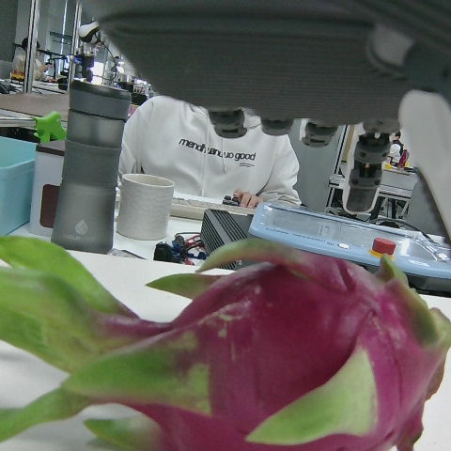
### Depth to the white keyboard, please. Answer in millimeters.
878 mm

